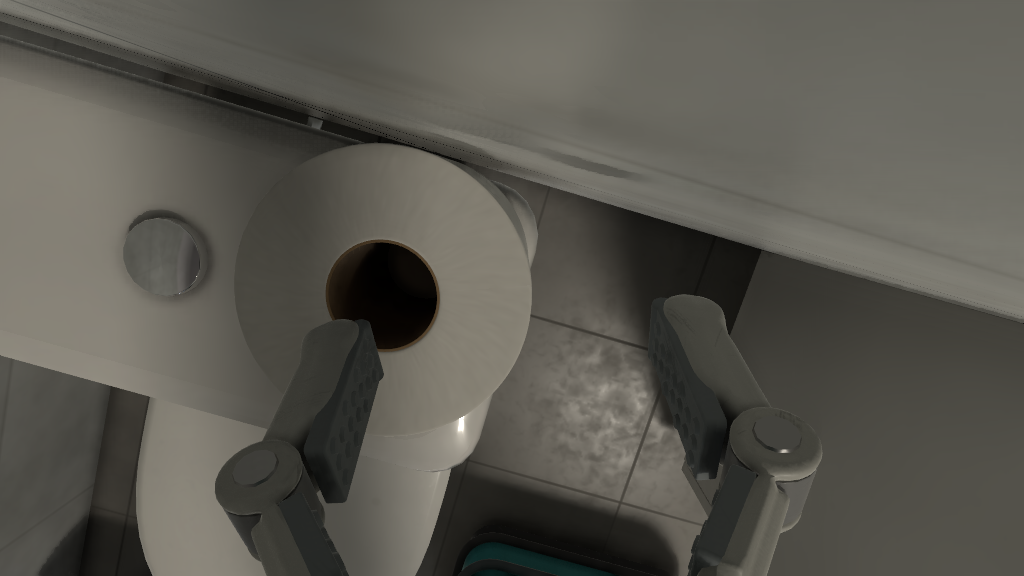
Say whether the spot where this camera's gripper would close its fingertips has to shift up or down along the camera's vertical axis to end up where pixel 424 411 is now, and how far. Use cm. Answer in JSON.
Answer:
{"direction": "down", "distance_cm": 3.5}

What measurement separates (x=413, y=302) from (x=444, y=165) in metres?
0.112

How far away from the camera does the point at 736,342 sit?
995 millimetres

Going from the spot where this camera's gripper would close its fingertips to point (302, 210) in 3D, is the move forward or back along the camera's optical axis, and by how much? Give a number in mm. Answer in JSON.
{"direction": "forward", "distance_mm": 89}

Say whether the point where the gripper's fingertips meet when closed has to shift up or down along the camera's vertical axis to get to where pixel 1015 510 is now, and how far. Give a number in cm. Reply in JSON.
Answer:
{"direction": "down", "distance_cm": 15.8}

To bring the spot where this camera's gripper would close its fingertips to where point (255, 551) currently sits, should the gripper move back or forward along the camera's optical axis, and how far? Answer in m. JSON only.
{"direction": "back", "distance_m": 0.028}

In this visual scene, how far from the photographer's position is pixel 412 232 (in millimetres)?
209

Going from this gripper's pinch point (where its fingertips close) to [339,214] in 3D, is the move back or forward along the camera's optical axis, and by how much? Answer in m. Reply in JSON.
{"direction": "forward", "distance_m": 0.089}

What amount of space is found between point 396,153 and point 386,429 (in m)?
0.104

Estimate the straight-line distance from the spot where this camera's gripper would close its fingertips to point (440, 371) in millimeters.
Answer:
104

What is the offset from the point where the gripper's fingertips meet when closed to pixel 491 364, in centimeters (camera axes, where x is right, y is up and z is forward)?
(-0.8, -1.6, 9.8)

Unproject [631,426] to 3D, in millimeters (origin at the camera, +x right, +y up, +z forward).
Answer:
(243, -281, 1170)

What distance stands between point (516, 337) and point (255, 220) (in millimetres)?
104

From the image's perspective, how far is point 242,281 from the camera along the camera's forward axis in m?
0.213

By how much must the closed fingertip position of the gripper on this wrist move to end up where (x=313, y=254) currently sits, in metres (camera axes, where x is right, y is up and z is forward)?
(-0.073, 0.025, 0.092)

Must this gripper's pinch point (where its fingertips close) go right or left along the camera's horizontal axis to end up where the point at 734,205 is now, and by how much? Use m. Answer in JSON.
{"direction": "right", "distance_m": 0.050}

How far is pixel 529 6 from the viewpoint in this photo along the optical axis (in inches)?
1.16

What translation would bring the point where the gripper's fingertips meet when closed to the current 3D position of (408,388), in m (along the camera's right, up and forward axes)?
(-0.040, -0.025, 0.100)

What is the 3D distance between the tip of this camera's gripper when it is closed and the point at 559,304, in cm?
101.2

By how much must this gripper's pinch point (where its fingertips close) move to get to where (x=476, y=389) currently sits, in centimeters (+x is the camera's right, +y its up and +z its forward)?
(-1.4, -2.6, 10.0)
